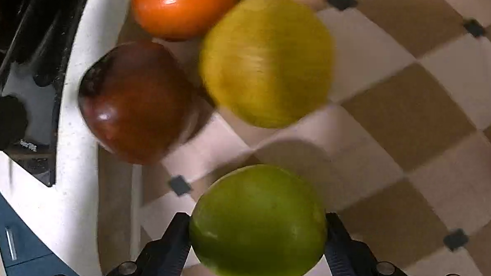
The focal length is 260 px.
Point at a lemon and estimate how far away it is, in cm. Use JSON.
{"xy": [267, 58], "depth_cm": 8.8}
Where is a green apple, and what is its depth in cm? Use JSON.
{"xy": [258, 224], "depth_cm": 9.1}
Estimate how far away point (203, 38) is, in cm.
14.4
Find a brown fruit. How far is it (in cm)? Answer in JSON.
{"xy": [136, 93], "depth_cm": 9.9}
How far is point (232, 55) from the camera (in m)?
0.092
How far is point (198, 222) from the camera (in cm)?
10.1
